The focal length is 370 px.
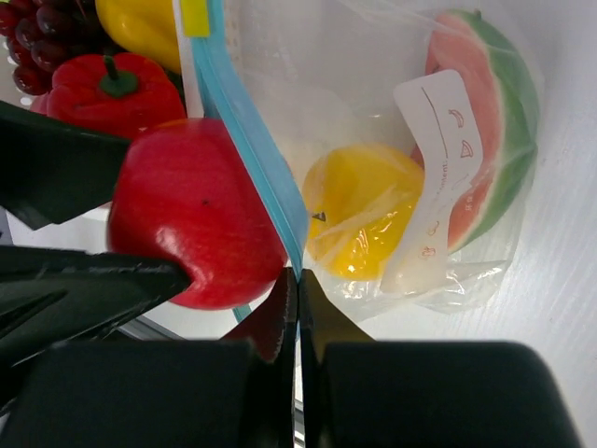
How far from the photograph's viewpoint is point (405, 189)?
7.34 inches

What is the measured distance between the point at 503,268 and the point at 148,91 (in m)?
0.246

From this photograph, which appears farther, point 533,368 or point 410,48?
point 410,48

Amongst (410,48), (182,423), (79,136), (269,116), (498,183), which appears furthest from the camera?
(269,116)

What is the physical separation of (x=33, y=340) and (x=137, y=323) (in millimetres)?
400

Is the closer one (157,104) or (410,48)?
(157,104)

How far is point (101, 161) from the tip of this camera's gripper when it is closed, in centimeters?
10.3

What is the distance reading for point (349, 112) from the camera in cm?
26.2

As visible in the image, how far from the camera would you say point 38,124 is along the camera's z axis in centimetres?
14.7

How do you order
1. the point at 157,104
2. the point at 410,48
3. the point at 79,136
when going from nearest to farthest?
the point at 79,136 → the point at 157,104 → the point at 410,48

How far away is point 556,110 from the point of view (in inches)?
8.06

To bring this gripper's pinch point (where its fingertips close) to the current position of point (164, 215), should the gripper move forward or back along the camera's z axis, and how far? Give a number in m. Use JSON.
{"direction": "back", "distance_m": 0.025}

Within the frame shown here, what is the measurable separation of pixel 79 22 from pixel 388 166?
223 millimetres

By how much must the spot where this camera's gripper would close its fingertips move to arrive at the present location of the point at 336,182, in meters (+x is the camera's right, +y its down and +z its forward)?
(0.020, -0.044, 0.046)

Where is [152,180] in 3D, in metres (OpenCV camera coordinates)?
(-0.052, -0.017, 0.127)

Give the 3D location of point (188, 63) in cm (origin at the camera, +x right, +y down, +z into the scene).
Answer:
(-6.6, -9.5, 21.0)

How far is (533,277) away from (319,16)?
22.7 centimetres

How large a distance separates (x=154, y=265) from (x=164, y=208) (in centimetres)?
2.0

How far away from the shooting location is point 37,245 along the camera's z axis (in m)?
0.554

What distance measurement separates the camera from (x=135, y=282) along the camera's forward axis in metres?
0.115

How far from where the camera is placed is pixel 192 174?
127 mm

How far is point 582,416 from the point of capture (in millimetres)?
251

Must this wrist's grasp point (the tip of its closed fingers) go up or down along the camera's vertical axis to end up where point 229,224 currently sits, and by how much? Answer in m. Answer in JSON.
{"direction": "up", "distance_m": 0.021}

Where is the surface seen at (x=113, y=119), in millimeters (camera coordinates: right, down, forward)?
(-102, -58, 196)

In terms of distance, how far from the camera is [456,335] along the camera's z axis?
0.276 meters

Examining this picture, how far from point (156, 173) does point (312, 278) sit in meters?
0.066
